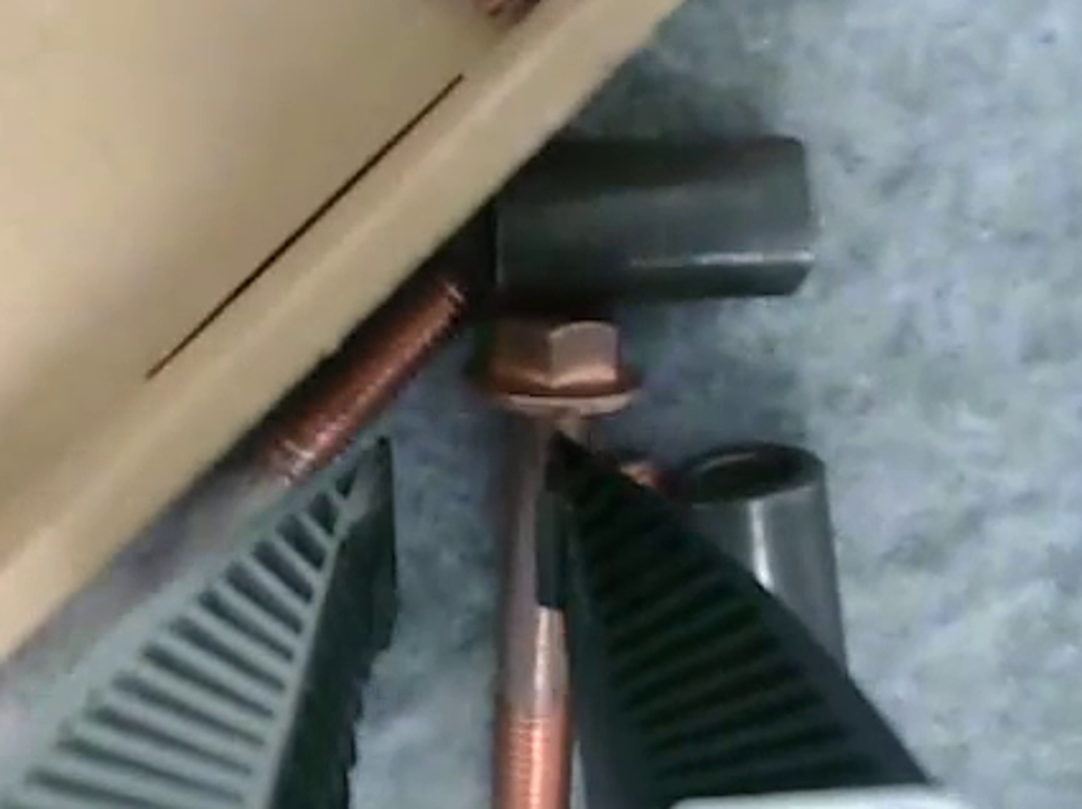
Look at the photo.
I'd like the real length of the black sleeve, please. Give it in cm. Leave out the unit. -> 3.6
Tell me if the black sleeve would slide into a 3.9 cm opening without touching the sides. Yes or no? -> yes
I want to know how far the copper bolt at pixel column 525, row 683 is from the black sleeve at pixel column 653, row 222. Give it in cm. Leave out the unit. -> 5.8
